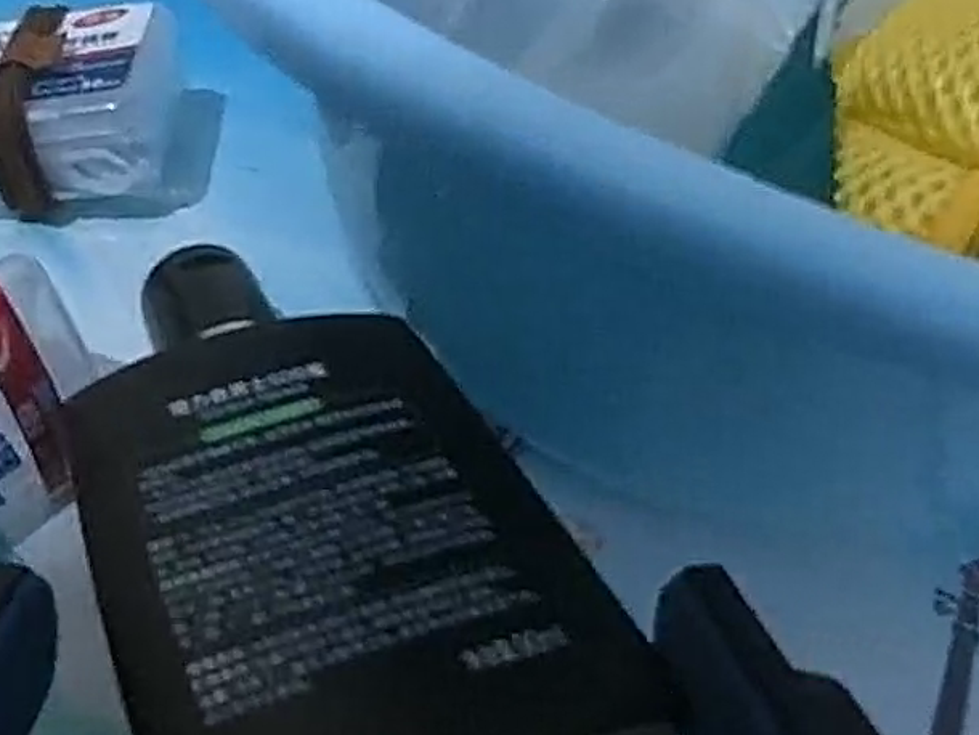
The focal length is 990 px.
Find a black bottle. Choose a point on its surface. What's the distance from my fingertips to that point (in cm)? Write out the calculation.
Where the fingertips would meet: at (364, 584), depth: about 12.9 cm
Black bottle: at (381, 674), depth: about 10.3 cm
Forward = object depth - fingertip depth = 10.3 - 12.9 = -2.6 cm
Right of the fingertips: about 0.2 cm
Down from the fingertips: about 0.3 cm
Straight-line distance = sqrt(forward^2 + right^2 + down^2) = sqrt((-2.6)^2 + 0.2^2 + 0.3^2) = 2.6 cm
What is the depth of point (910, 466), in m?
0.125
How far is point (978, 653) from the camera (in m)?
0.149
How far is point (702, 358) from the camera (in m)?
0.119
